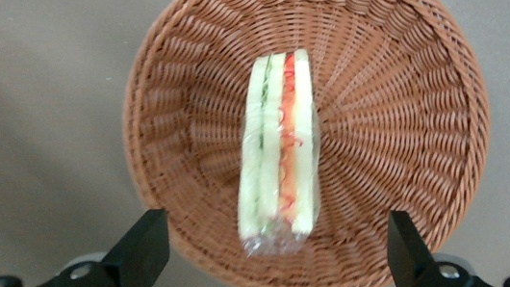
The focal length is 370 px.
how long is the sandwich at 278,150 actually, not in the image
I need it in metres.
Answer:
approx. 0.150m
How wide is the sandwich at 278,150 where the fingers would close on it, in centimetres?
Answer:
approx. 5.3cm
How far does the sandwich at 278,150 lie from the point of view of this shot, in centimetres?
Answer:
approx. 25.4cm
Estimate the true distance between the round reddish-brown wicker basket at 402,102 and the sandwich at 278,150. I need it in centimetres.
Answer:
approx. 13.3cm
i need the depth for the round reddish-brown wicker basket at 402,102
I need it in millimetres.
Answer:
approx. 331mm
